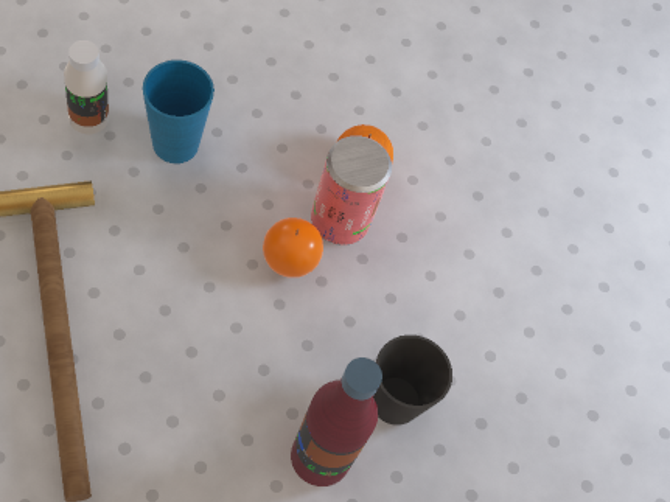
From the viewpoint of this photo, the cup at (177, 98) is 116.5 cm away.
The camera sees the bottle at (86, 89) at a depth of 110.9 cm.
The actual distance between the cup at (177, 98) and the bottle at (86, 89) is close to 10.4 cm.
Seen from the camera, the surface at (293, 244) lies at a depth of 109.6 cm.
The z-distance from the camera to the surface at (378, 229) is 118.6 cm.
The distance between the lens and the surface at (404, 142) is 124.4 cm.
